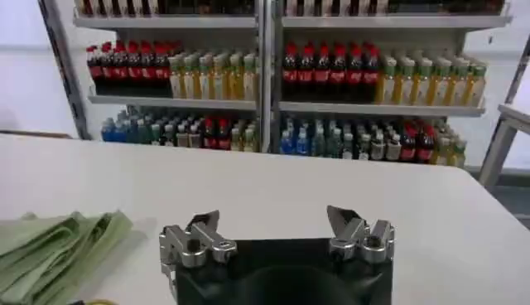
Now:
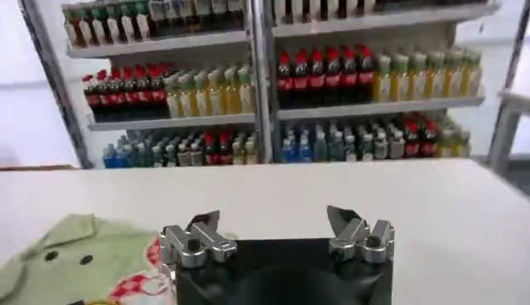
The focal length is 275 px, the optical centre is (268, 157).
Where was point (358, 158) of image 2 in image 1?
[354, 157]
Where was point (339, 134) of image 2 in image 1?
[338, 131]
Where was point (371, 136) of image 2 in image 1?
[369, 136]
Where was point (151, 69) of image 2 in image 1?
[157, 46]
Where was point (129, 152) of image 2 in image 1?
[128, 128]
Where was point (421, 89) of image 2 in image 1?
[423, 94]
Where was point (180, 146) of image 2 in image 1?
[179, 126]
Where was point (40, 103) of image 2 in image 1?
[42, 69]
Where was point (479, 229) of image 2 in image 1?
[457, 235]
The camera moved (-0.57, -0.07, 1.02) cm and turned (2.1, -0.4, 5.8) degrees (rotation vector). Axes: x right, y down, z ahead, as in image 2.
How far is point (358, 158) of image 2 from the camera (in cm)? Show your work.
Match in image 1: (354, 157)
Lens distortion: small
With the camera's turn undone = (354, 157) rotated by (-2.1, 0.4, -5.8) degrees = (356, 158)
Shift in x = 356 - 358 = -2 px, too small to triangulate
Estimated depth ≈ 133.3 cm
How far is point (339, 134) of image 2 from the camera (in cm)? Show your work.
Match in image 1: (338, 131)
Lens distortion: small
With the camera's turn undone = (338, 131) rotated by (-2.1, 0.4, -5.8) degrees = (337, 134)
Shift in x = 337 - 339 = -2 px, too small to triangulate
Estimated depth ≈ 130.8 cm
